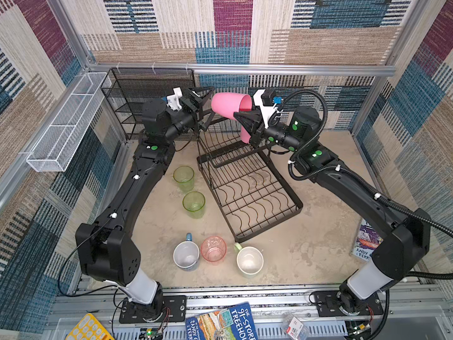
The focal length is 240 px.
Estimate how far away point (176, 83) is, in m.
1.036
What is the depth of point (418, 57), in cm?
84.6
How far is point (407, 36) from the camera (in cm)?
87.2
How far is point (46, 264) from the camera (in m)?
0.741
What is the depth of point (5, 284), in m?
0.605
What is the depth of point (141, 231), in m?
0.911
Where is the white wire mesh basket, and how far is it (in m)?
(61, 137), 0.751 m
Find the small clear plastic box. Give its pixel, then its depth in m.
(293, 327), 0.698 m
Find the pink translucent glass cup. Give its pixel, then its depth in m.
(213, 248), 0.862 m
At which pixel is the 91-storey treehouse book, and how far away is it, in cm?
(233, 322), 70.3 cm
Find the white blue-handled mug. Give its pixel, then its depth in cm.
(186, 253), 82.9 cm
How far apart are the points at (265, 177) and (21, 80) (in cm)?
88.2
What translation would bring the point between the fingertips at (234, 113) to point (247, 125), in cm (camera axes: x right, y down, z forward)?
3.6, 3.2, -0.1
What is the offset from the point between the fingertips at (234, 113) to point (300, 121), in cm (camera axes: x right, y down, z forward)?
14.5, 4.2, -13.7
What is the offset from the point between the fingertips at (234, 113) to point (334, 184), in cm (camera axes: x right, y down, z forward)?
21.9, 18.1, -13.7
